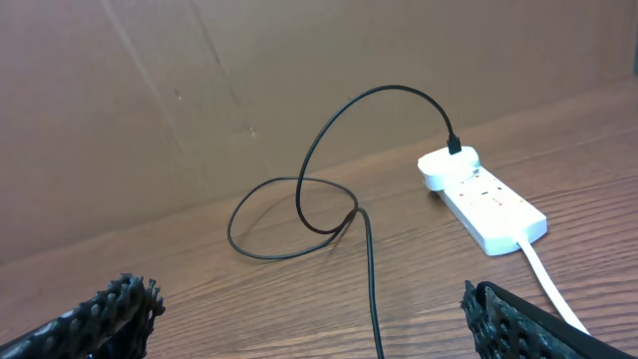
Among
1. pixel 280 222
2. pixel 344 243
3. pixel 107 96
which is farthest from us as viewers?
pixel 107 96

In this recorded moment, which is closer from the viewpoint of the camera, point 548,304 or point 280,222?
point 548,304

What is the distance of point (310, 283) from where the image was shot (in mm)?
369

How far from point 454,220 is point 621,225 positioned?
14.6 centimetres

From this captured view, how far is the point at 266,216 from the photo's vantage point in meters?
0.546

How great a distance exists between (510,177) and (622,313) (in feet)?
0.688

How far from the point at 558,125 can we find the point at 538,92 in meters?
0.101

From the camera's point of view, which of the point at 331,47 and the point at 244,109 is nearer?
the point at 331,47

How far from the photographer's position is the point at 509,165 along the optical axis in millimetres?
437

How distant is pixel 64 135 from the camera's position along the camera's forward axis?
64.6 cm

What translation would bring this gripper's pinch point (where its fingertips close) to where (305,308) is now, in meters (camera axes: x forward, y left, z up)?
(0.243, 0.011, -0.102)

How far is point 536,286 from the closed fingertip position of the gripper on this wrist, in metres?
0.263

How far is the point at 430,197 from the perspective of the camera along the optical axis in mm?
435

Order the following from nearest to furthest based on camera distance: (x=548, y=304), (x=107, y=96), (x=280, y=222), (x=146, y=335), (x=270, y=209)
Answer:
(x=146, y=335)
(x=548, y=304)
(x=280, y=222)
(x=270, y=209)
(x=107, y=96)

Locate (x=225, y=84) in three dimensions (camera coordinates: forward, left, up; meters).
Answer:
(0.580, 0.163, 0.168)

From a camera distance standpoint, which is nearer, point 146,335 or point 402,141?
point 146,335

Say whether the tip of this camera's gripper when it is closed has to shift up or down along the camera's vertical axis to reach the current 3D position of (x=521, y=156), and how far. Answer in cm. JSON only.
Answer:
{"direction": "up", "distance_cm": 6.5}

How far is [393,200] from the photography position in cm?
45.7

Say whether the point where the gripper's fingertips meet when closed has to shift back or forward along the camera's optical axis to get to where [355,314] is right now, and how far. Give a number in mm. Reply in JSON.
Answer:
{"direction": "forward", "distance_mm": 216}

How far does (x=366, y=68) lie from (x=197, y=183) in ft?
1.339

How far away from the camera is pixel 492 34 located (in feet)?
1.708

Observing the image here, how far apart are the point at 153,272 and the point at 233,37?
407 mm

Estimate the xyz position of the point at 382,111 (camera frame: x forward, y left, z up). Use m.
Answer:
(0.586, -0.119, 0.120)

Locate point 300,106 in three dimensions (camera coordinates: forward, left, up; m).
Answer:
(0.591, 0.029, 0.130)

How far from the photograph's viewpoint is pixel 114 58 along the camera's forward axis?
57.1cm

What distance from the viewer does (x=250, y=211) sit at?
1.911ft

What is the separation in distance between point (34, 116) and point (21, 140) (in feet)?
0.237
